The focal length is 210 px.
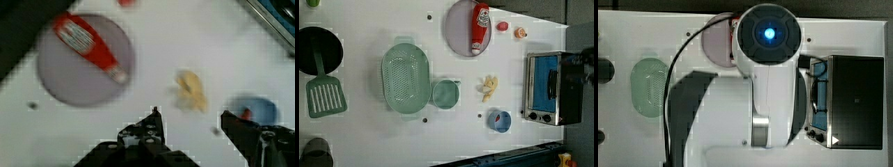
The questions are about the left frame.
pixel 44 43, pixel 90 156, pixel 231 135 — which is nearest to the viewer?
pixel 90 156

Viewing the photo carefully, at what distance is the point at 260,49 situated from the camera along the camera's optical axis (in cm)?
58.5

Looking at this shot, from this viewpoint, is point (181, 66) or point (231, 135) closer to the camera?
point (231, 135)

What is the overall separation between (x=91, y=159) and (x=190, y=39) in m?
0.518

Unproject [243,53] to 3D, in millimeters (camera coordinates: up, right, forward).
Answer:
(75, 251, 581)

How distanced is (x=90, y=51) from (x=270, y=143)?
0.460 m

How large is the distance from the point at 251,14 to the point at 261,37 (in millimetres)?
66

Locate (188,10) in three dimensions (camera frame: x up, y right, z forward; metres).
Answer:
(0.188, 0.100, 0.574)

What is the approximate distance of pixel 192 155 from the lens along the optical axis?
563 mm

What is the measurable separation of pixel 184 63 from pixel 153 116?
0.437 m

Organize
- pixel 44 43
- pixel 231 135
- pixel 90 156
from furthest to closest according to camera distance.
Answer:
pixel 44 43
pixel 231 135
pixel 90 156

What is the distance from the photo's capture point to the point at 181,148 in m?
0.562

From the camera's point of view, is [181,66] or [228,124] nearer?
[228,124]

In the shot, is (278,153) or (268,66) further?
(268,66)

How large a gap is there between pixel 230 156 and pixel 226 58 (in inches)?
10.18

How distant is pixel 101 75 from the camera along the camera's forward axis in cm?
55.1

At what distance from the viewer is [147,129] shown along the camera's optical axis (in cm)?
12.8

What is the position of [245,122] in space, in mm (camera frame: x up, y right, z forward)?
(-28, 63, 143)

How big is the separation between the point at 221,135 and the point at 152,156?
1.714 feet

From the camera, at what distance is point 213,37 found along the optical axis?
0.577 meters

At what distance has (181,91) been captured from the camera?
56.8 cm

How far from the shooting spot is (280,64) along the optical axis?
588 millimetres

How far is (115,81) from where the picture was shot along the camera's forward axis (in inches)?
21.87
